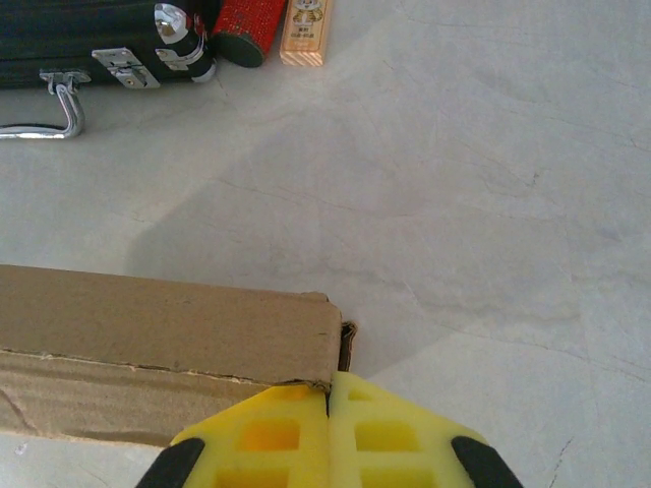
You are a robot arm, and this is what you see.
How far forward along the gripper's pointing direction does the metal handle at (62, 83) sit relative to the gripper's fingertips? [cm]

22.7 centimetres

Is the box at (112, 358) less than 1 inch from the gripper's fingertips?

No

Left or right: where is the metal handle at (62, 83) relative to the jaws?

Left

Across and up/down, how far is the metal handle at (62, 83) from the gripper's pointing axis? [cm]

Left by 18.2 centimetres; up by 5.2 centimetres

